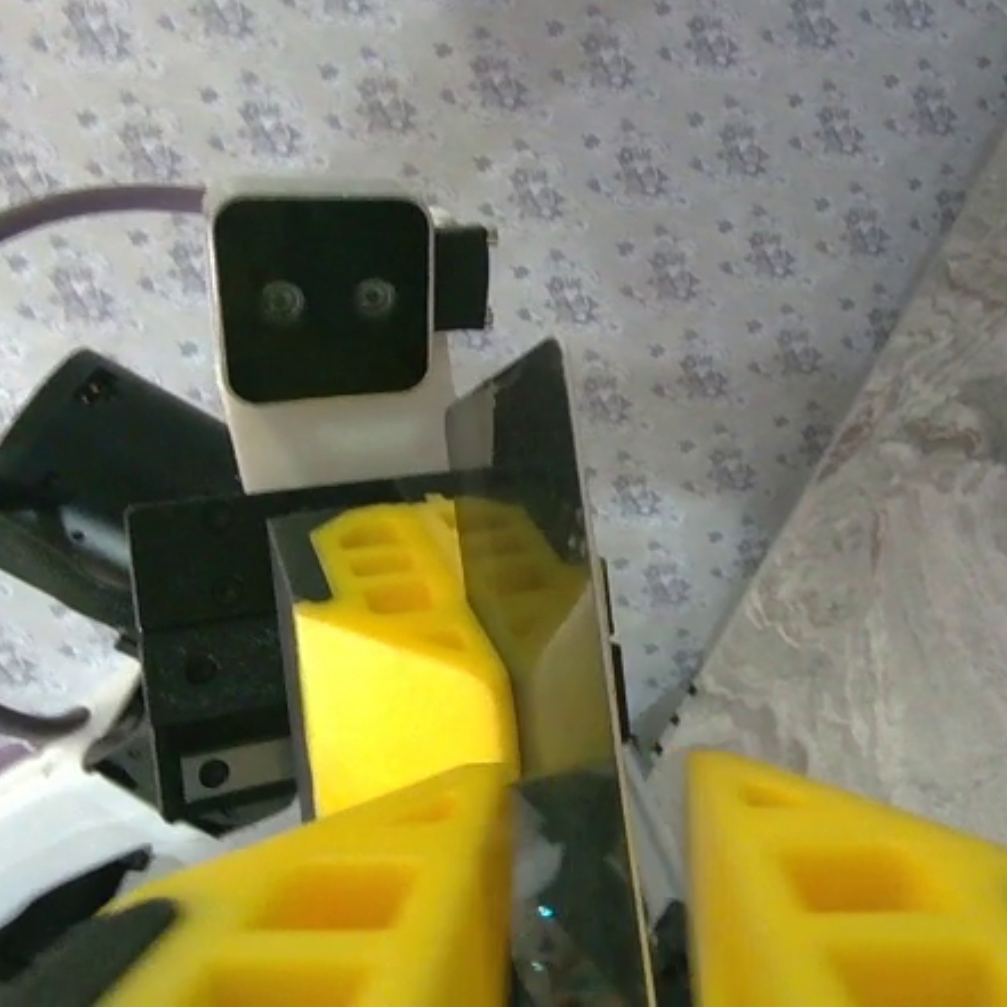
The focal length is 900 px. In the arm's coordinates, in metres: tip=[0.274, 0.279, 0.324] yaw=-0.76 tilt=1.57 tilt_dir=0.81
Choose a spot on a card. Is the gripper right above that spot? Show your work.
Card: at (528, 505)
Going straight down, the gripper lands at: (618, 807)
Gap right in the picture ≈ 0.014 m (measured in the arm's xy plane; from this camera angle, the point appears left of the landing spot)
Gap up in the picture ≈ 0.023 m
Picture right, in the arm's axes = (cos(yaw), sin(yaw)) = (cos(-0.76), sin(-0.76)) = (0.725, -0.689)
Picture up, in the arm's axes = (-sin(yaw), cos(yaw)) = (0.689, 0.725)
Move = gap right × picture right + gap up × picture up = 0.014 × (0.725, -0.689) + 0.023 × (0.689, 0.725) = (0.026, 0.007) m
New position = tip + move = (0.274, 0.279) + (0.026, 0.007) = (0.300, 0.286) m
Distance to move = √(0.026² + 0.007²) = 0.027 m
Lined up (within 0.02 m)? 0.027 ≥ 0.02, so no
